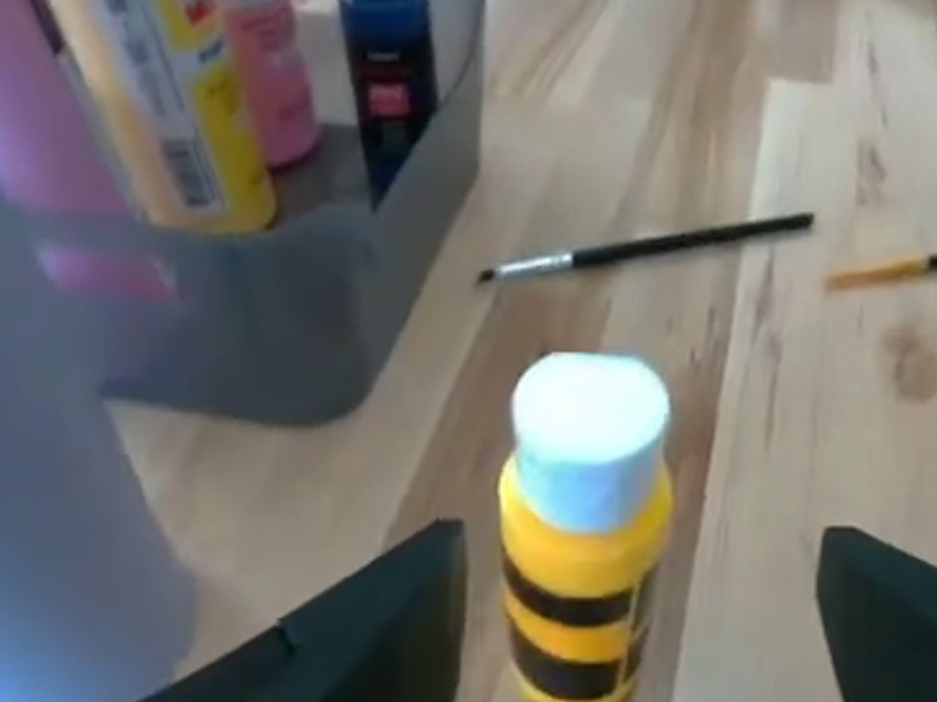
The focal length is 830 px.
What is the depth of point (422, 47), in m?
0.311
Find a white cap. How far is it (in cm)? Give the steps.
Position in the image: (593, 396)
Edges: (591, 356), (591, 532)
Size in pixels = 532 − 356 = 176 px
Real size ≈ 3.1 cm
Depth = focal length × real size / size in pixels = 830 × 3.1 / 176 = 14.6 cm
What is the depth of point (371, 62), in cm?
31.0
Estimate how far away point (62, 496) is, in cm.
16.0
